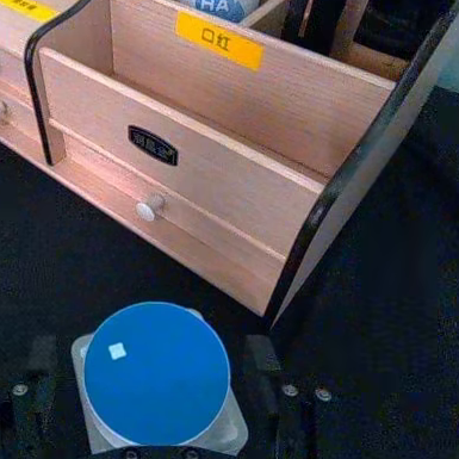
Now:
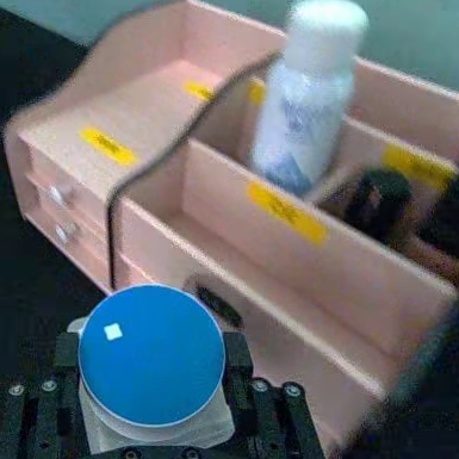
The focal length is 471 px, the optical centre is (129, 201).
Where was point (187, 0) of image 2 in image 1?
out of view
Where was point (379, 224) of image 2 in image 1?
[317, 38]
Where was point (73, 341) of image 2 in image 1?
on the gripper
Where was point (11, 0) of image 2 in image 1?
out of view
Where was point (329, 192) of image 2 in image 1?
[263, 14]
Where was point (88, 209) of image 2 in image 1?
[12, 78]
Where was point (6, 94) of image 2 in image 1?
out of view
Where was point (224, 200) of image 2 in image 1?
[156, 45]
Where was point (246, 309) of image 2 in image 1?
[182, 138]
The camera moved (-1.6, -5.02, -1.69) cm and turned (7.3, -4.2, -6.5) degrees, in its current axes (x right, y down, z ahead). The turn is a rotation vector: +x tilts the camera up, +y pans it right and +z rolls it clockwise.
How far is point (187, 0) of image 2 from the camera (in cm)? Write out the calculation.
Same point in image 1: out of view, so can't triangulate
Depth ≈ 38.5 cm
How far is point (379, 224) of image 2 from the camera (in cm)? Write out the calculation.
Same point in image 1: (317, 38)
Lens distortion: small
With the camera's turn undone = (317, 38) rotated by (-7.3, 4.2, 6.5) degrees = (365, 122)
Shift in y = 122 - 224 = -102 px
Pixels from centre = 122 - 201 = -79 px
Depth = (focal length × move down - pixels from centre × move ahead) / shift = (471 × (-5.02) - (-79) × (-1.69)) / (-102) = (-2364.42 - 133.51) / (-102) = -2497.93 / (-102) = 24.5 cm
